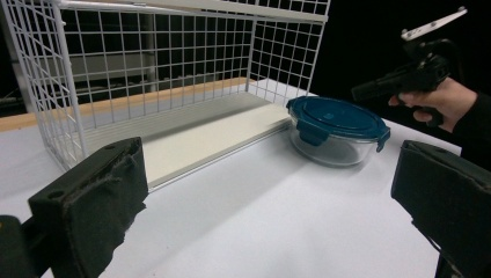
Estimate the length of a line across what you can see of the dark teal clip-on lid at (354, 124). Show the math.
Real size ≈ 14.5 cm
Edge pixels: (295, 119), (388, 127)
Apparent size = sqrt((388 - 295)^2 + (127 - 119)^2) = 93 px
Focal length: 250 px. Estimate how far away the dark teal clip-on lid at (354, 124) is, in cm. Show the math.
Depth = focal length * real size / apparent size = 250 * 14.5 / 93 = 39.0 cm
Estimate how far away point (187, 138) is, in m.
0.373
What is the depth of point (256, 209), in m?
0.285
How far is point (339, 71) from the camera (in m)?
0.774
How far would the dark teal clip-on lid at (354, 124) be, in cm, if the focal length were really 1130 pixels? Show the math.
Depth = focal length * real size / apparent size = 1130 * 14.5 / 93 = 176.2 cm
